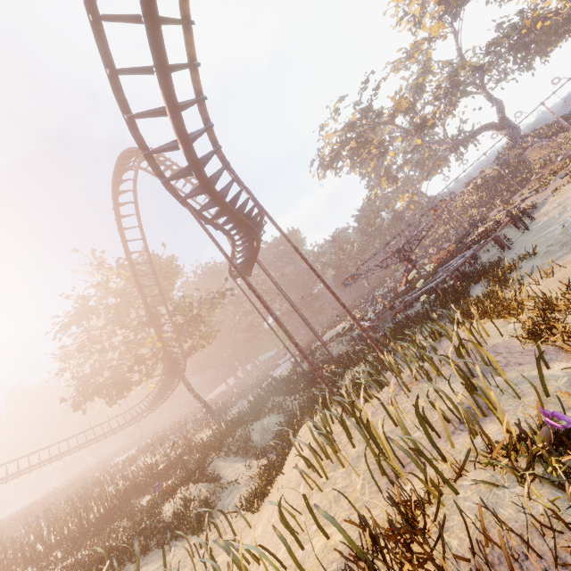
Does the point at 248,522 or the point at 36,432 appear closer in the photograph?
the point at 248,522

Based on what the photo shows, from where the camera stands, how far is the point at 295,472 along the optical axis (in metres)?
7.32

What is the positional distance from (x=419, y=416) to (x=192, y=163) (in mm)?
8528

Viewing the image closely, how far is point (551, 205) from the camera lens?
1625cm

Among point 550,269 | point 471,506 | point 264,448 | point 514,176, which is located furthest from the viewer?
point 514,176

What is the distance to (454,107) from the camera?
49.1 metres

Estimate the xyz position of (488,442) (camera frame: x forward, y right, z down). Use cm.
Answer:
(348, 247, 191)

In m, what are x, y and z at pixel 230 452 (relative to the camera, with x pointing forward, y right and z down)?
(14.07, -2.70, 8.24)

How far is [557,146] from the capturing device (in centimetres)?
3381

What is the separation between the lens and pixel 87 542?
1341 cm

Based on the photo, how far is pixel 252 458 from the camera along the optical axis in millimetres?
13562

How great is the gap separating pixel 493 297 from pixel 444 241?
4084cm

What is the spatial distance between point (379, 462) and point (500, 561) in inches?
70.6

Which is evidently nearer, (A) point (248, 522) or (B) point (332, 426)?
(A) point (248, 522)

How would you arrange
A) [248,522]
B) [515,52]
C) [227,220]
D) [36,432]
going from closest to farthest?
1. [248,522]
2. [227,220]
3. [515,52]
4. [36,432]

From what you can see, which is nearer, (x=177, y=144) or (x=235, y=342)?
(x=177, y=144)

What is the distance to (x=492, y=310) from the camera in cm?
873

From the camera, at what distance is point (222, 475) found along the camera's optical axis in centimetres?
1216

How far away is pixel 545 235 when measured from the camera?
1218cm

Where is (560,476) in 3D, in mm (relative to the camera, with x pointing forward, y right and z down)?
(2965, 2858, 1987)

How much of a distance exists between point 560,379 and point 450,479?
2.87 m

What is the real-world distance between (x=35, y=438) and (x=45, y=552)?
79166 millimetres

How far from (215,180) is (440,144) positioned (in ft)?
153
